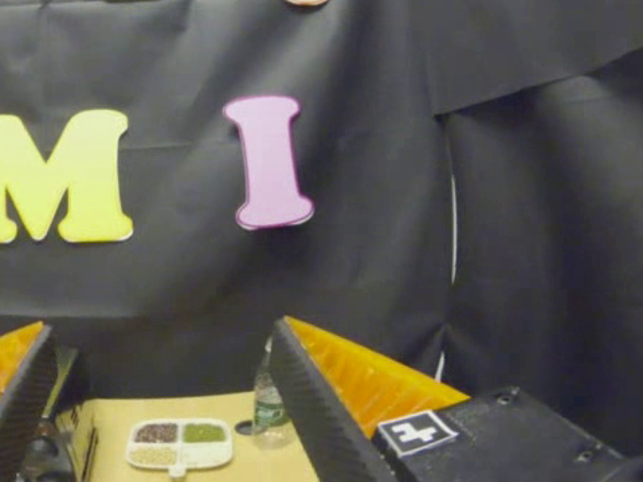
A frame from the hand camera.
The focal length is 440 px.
<question>nearer the camera? the point at x=372, y=4 or the point at x=122, y=428</question>
<answer>The point at x=122, y=428</answer>
<question>Give me the depth of the point at x=94, y=312.</question>
<answer>Approx. 776 millimeters</answer>
<question>How far away does the point at x=212, y=163 sit from the point where this was shot?</question>
<answer>Approx. 837 millimeters</answer>
<question>Work out how far the point at x=145, y=8 is from the camera's viewpoint.</question>
<answer>Approx. 754 millimeters</answer>
<question>Find the distance between the point at x=94, y=312 and the point at x=145, y=8.</question>
<answer>Approx. 751 millimeters</answer>
<question>What's the z-distance of the point at x=344, y=58 from the camera?</question>
<answer>Approx. 898 millimeters</answer>
